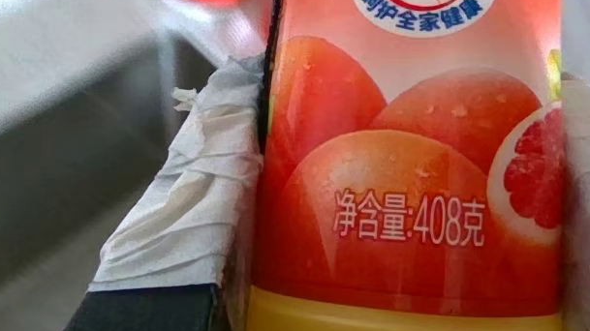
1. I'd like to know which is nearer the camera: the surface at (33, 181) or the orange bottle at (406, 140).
the orange bottle at (406, 140)
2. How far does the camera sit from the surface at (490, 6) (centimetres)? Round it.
about 10 centimetres
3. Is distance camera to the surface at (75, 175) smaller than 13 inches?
no
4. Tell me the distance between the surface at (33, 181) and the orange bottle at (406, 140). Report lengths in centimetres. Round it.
about 50 centimetres
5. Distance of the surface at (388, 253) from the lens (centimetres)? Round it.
about 10 centimetres
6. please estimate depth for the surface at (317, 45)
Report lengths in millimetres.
about 104 millimetres
